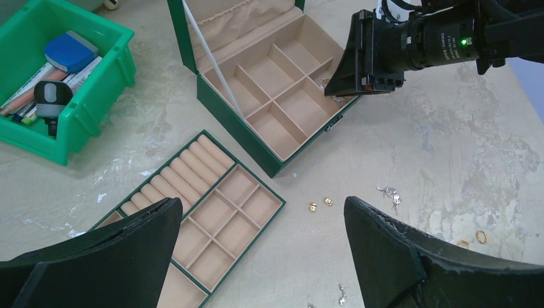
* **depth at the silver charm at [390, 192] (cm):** 45.6
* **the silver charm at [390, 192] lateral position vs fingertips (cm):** right 19.7
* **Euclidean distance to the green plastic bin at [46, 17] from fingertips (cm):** 39.9
